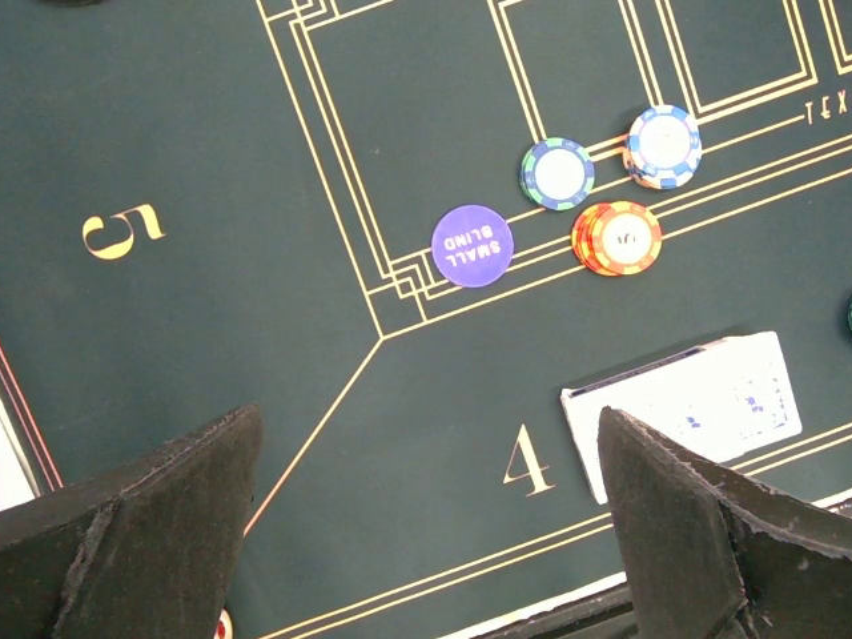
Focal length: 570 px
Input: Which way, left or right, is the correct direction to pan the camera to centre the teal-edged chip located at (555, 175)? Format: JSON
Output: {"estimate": "right"}
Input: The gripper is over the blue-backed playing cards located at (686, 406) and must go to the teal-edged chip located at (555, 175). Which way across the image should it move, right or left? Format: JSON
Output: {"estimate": "left"}
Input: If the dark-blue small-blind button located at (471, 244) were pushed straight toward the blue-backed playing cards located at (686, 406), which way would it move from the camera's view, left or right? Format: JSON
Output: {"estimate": "right"}
